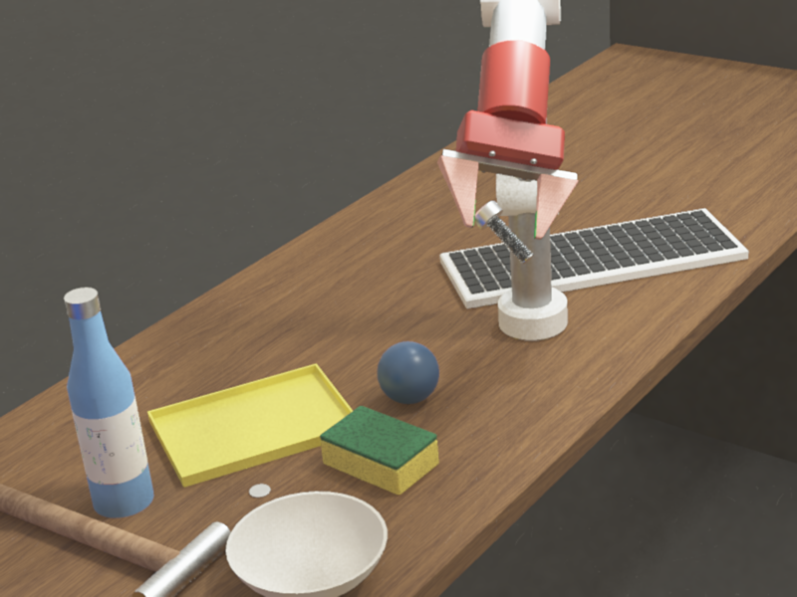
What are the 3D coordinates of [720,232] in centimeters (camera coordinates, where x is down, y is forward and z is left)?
(-8.3, 179.6, -40.4)

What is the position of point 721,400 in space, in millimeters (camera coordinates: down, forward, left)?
(192, 2700, -609)

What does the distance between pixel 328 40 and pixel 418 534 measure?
3.91 metres

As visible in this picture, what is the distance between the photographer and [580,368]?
1.57 meters

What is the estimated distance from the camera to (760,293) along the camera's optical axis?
8.347ft

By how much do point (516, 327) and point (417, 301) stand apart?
0.517 feet

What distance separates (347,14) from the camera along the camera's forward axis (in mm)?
5315

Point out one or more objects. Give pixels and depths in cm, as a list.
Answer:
- keyboard [601,256]: 176.4 cm
- sponge [380,449]: 140.1 cm

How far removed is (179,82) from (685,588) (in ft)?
9.72

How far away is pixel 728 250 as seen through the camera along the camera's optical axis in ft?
5.77

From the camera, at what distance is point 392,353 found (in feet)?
4.95

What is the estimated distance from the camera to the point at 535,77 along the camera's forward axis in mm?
1158

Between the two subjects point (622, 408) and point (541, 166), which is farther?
point (622, 408)

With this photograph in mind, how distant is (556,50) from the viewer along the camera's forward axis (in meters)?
4.78

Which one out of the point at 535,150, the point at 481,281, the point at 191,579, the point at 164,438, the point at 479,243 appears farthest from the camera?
the point at 479,243

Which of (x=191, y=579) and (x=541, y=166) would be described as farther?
(x=191, y=579)

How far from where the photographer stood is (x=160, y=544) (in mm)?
1315

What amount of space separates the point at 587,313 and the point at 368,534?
48.6 centimetres
